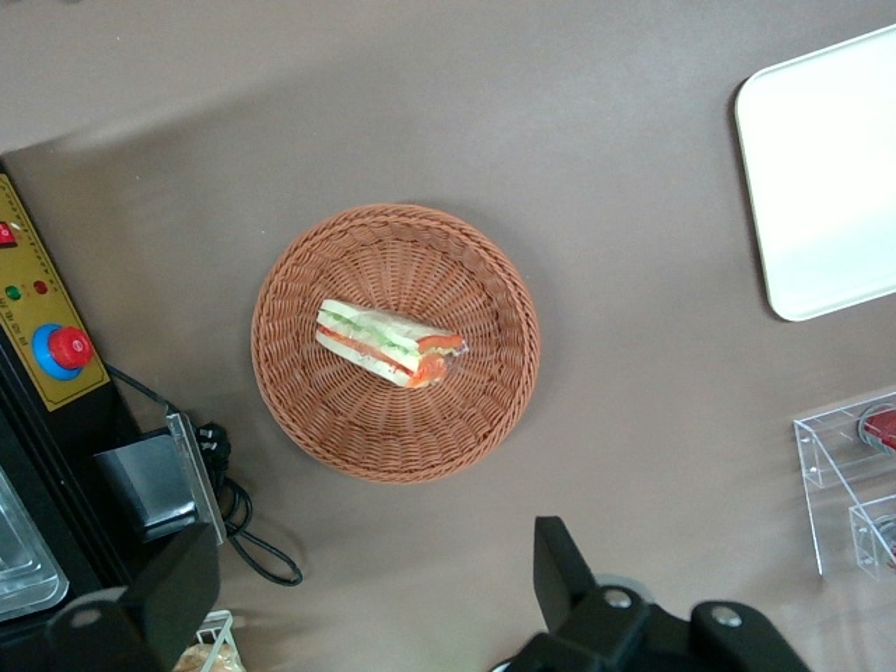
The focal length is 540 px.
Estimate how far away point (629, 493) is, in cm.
65.7
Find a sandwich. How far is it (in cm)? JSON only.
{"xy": [406, 350], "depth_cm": 48.3}
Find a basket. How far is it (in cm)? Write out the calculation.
Position in the image: (412, 259)
Edge pixels: (252, 343), (539, 343)
Apparent size = 539 − 252 = 287 px
Physical size ≈ 29.1 cm
Depth = focal length × physical size / apparent size = 540 × 29.1 / 287 = 54.8 cm
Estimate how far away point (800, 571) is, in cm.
68.7
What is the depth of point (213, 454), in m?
0.603
